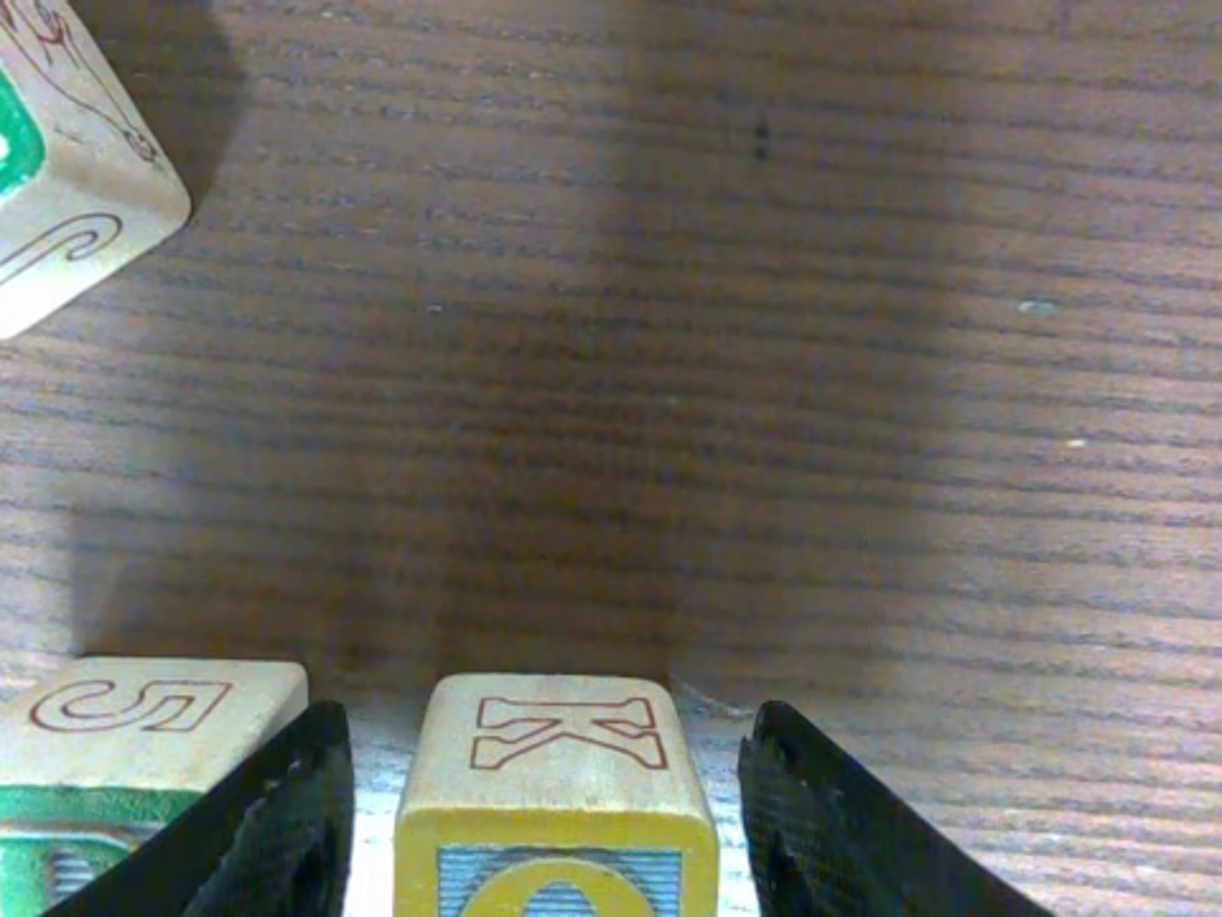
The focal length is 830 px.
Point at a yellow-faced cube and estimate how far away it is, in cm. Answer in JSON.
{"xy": [553, 813], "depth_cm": 7.4}
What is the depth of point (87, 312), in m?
0.097
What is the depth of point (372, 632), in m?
0.103
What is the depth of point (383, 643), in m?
0.103
